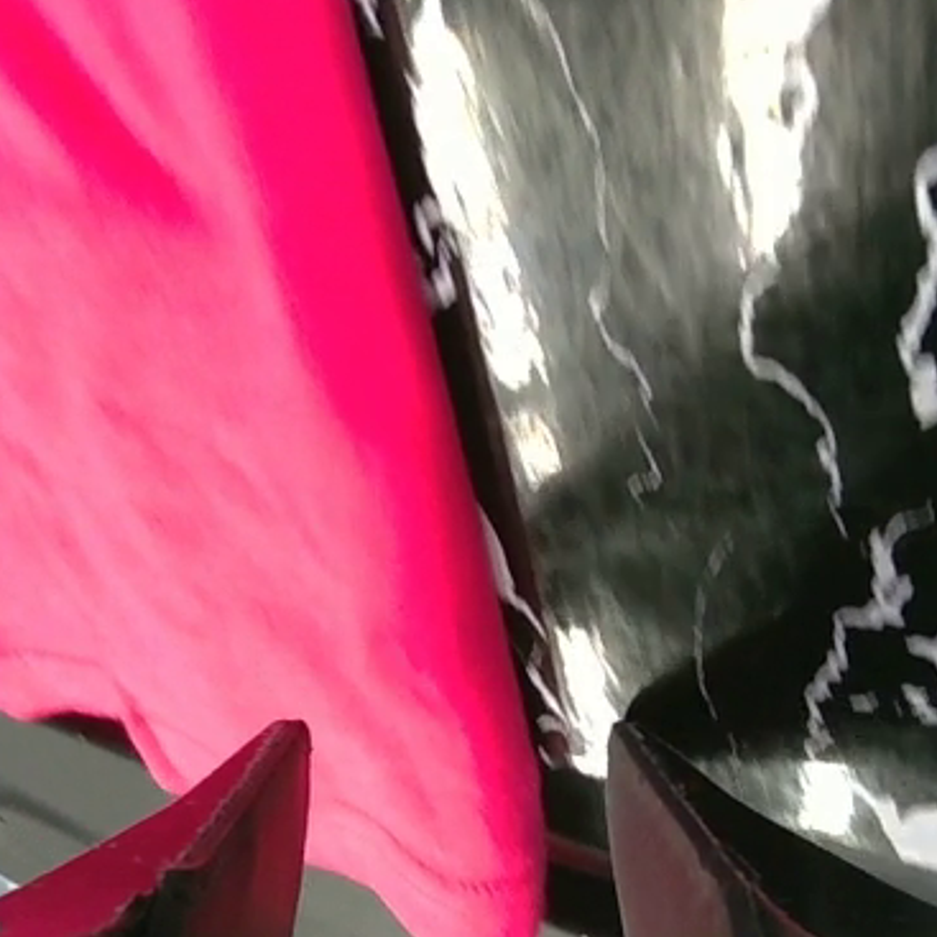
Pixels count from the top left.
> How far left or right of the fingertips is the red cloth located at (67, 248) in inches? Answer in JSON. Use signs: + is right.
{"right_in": -2.3}
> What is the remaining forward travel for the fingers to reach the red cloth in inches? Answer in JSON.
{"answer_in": 2.4}
